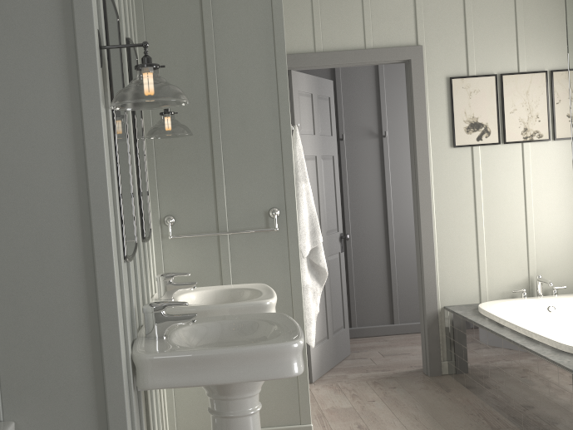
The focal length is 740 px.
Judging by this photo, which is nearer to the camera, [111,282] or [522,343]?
[111,282]

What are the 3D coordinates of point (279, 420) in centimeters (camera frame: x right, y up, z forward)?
(-4, -108, 388)

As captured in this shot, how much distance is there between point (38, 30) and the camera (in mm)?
1955

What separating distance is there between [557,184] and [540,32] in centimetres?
101

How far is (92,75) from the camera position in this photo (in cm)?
197

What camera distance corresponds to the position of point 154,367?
219 centimetres

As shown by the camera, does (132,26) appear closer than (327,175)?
Yes

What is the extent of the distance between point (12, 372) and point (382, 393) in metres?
3.10

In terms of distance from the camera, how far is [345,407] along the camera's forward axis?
4.44m

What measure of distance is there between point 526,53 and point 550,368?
7.64ft

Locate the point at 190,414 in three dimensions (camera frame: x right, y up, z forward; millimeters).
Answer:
(-503, -1049, 3821)

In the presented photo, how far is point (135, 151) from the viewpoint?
309 cm

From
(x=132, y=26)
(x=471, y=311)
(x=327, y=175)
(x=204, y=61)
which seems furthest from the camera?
(x=327, y=175)

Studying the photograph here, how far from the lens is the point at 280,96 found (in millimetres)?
3802

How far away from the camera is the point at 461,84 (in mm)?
4957

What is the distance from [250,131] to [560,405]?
1.97 meters

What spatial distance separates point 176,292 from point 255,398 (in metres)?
0.93

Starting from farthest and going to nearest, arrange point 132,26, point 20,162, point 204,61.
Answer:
point 204,61 > point 132,26 > point 20,162

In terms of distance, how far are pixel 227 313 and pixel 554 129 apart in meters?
3.01

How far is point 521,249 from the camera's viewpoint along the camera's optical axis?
16.6 ft

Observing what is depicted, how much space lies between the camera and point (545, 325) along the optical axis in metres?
4.81

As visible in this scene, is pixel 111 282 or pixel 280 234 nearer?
pixel 111 282

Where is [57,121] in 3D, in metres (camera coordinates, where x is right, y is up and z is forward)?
(-0.62, 0.26, 1.97)
